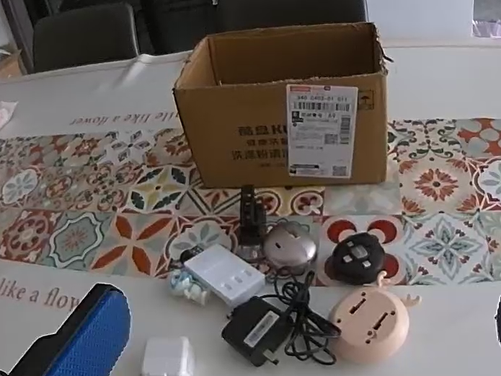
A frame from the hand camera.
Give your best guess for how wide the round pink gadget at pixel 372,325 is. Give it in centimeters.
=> Around 6cm
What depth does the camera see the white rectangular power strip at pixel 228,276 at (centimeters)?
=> Around 43cm
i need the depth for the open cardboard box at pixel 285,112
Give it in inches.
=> Around 18in
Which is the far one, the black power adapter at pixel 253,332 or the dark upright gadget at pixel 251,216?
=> The dark upright gadget
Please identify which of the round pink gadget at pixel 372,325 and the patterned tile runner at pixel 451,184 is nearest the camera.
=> The round pink gadget
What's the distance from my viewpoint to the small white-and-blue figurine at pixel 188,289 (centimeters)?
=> Around 42cm
